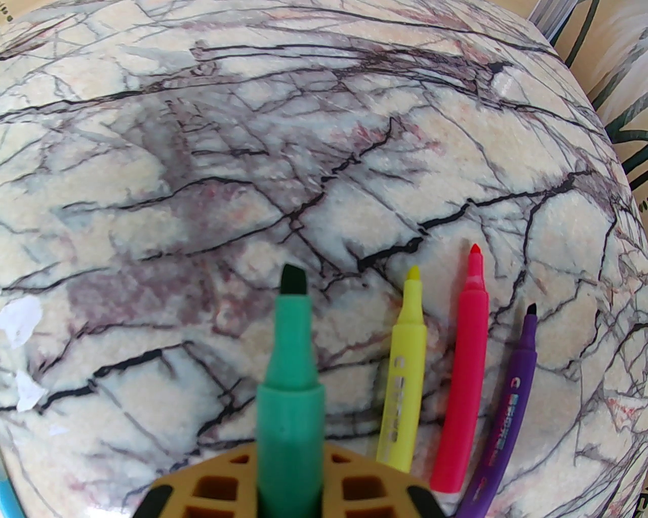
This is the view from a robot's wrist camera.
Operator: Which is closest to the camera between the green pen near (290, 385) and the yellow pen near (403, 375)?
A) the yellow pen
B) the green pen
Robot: B
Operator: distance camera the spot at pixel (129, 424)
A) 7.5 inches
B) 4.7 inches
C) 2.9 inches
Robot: B
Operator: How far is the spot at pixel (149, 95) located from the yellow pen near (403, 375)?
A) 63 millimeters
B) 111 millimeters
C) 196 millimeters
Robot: C
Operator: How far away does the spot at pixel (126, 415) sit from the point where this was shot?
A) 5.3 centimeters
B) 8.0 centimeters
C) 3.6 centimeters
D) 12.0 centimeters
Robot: D
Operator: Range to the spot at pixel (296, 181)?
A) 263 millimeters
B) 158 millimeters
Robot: B
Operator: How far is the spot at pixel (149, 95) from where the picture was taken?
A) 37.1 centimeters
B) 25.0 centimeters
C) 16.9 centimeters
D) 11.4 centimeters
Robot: C
